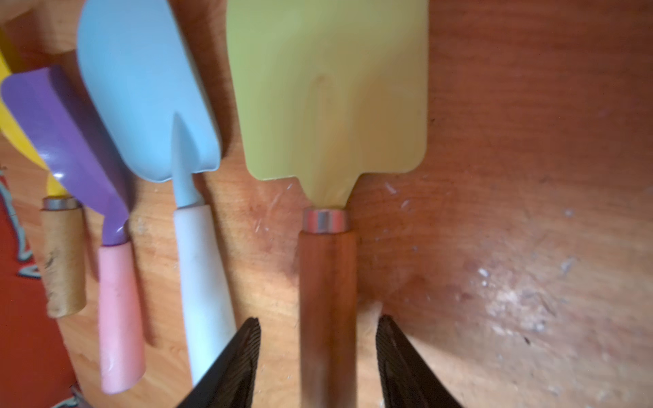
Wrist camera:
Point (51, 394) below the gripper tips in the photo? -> Yes.
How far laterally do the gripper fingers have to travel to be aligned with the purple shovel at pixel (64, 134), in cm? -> Estimate: 14.6cm to the left.
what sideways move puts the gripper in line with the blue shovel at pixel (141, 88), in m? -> Maybe 0.085m to the left.
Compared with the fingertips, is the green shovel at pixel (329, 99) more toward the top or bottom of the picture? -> The green shovel at pixel (329, 99) is closer to the top edge than the fingertips.
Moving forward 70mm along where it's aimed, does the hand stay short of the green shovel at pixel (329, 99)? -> no
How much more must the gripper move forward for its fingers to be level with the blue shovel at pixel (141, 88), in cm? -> Approximately 5.5cm.
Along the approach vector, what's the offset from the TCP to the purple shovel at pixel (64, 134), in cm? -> About 6.7cm along the axis.
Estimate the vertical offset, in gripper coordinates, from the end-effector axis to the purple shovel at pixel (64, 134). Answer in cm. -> Move the gripper 6.0cm up.
